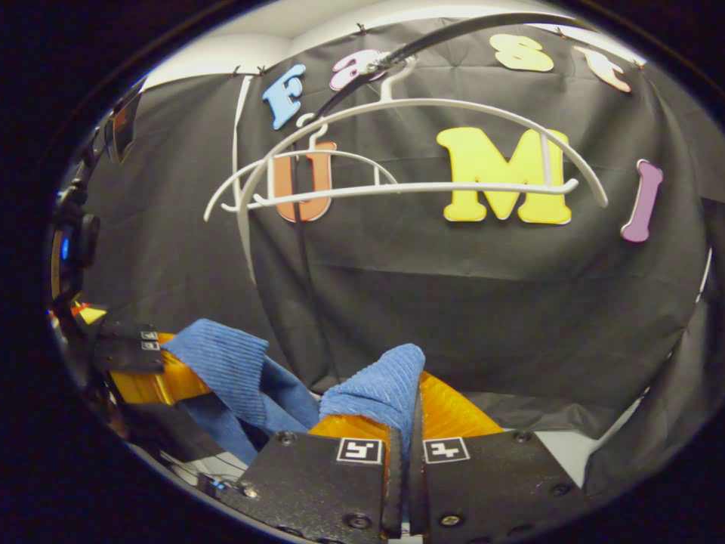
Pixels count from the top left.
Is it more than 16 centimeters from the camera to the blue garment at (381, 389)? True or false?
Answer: false
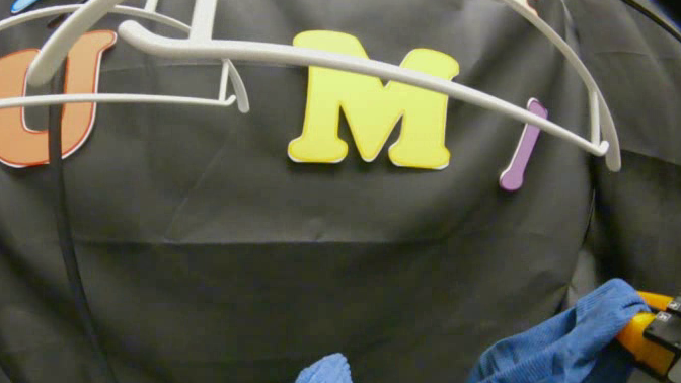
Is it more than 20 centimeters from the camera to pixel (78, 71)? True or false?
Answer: true
